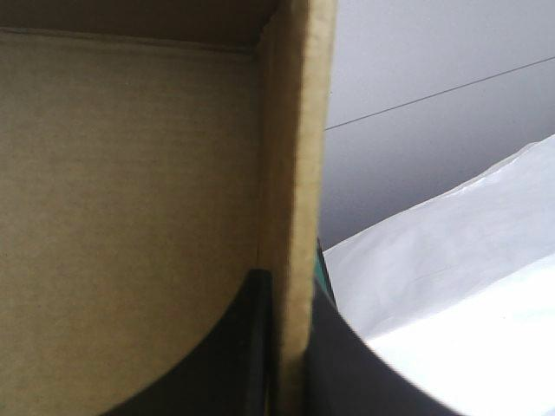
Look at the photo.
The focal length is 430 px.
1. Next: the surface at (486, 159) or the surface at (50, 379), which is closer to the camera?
the surface at (50, 379)
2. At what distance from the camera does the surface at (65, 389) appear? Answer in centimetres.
15.8 centimeters
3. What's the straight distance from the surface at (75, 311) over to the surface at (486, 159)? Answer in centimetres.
49.0 centimeters
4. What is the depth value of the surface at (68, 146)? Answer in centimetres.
15.0 centimeters
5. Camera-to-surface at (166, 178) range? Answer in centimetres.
15.3 centimeters
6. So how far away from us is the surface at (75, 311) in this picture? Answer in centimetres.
15.6 centimeters
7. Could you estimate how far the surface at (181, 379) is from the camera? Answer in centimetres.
6.8 centimeters
